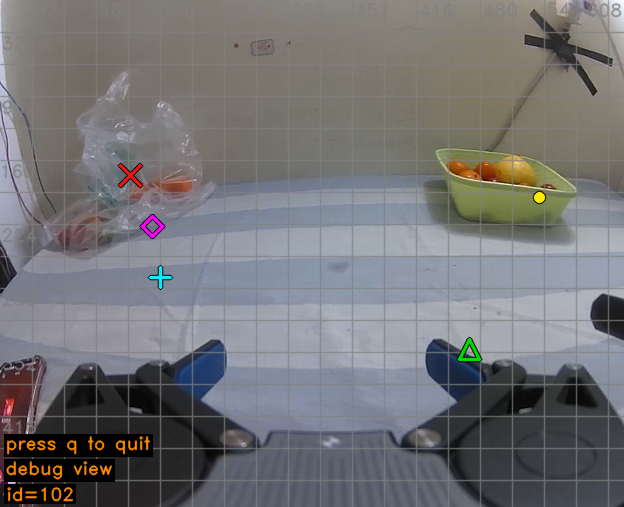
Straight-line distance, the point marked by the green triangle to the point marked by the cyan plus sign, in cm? about 30.0 centimetres
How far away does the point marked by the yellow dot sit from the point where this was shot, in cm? about 29.4 centimetres
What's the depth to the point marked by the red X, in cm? about 44.6 centimetres
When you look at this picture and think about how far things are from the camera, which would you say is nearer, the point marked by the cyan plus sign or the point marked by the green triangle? the point marked by the green triangle
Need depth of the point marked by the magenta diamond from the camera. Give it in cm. about 41.4 centimetres
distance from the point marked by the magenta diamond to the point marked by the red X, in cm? about 11.3 centimetres
